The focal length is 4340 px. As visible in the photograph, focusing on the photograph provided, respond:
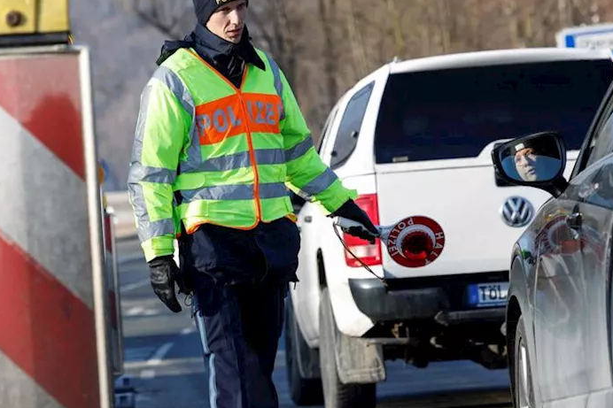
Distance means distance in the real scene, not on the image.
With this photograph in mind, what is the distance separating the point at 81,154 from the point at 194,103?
870 cm

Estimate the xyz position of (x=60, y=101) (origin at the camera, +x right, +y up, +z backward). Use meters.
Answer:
(-0.40, 0.17, -6.98)

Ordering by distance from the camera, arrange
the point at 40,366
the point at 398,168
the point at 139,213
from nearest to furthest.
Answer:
the point at 40,366 < the point at 139,213 < the point at 398,168

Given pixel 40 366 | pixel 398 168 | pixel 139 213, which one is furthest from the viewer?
pixel 398 168

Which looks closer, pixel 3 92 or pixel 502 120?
pixel 3 92

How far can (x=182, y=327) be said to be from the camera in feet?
165

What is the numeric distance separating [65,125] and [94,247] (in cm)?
24

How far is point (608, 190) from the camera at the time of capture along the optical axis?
11.7m

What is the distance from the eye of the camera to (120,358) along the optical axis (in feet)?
86.2

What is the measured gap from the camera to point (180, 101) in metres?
15.6

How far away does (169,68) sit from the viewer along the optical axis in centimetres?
1564

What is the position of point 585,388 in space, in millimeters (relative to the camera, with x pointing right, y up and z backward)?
(785, -517, -12199)

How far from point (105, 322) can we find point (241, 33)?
29.9 ft

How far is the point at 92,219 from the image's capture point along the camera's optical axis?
685cm

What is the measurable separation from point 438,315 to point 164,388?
10.3 metres

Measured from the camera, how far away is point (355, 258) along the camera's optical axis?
20970 mm

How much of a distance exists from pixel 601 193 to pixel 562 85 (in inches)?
450

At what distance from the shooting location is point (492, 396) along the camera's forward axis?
87.1 feet

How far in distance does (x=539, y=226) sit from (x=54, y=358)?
7385 millimetres

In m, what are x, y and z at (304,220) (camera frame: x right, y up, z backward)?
(-0.01, -0.10, -26.94)

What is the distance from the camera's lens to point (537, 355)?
45.5ft

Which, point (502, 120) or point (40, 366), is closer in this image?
point (40, 366)

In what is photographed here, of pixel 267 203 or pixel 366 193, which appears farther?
pixel 366 193
